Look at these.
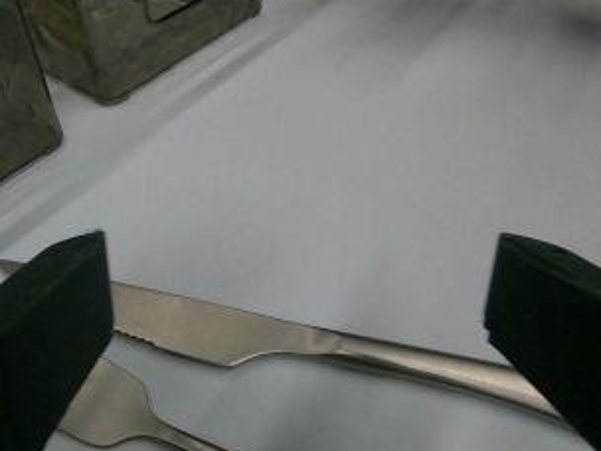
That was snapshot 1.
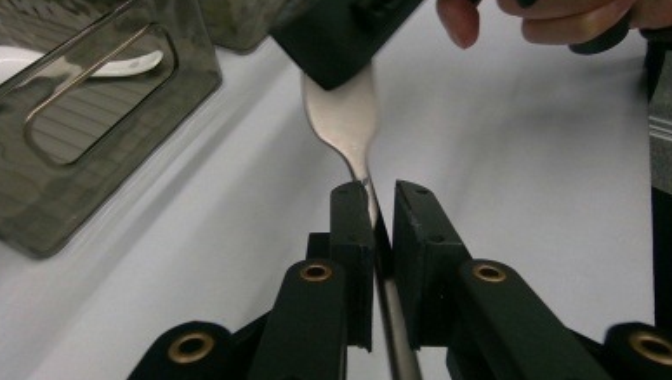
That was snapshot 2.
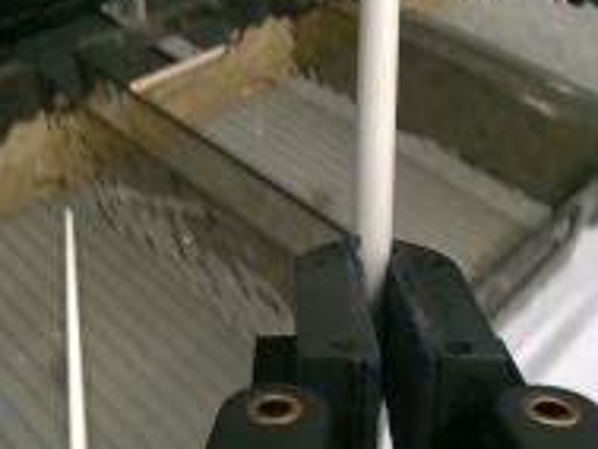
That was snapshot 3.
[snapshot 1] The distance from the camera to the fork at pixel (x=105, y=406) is 12.8 cm.
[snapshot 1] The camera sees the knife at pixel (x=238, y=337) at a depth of 14.8 cm.
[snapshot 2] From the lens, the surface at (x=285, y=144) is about 22.3 cm away.
